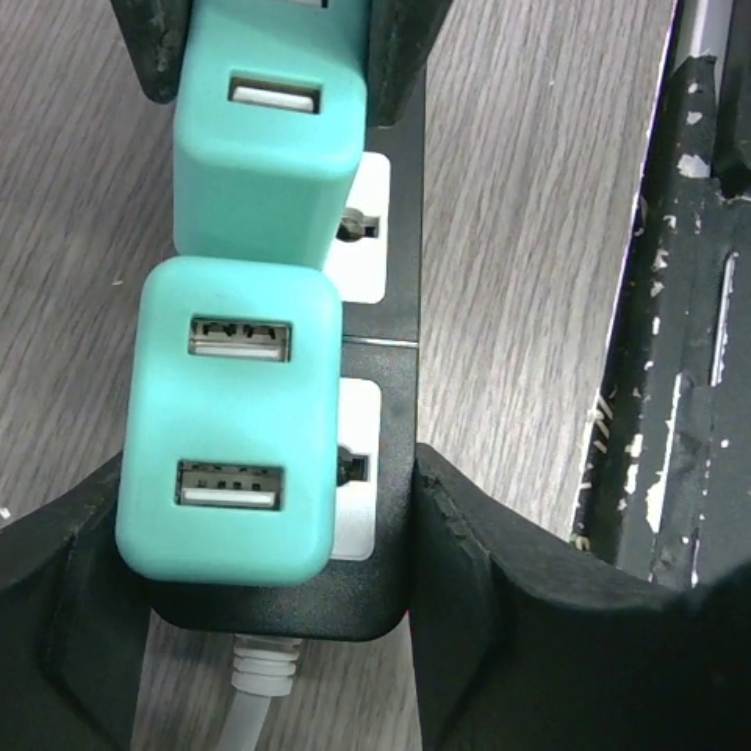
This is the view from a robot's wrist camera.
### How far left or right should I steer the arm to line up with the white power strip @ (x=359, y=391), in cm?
Right: 1.6 cm.

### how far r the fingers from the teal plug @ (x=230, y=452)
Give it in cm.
7.1 cm.

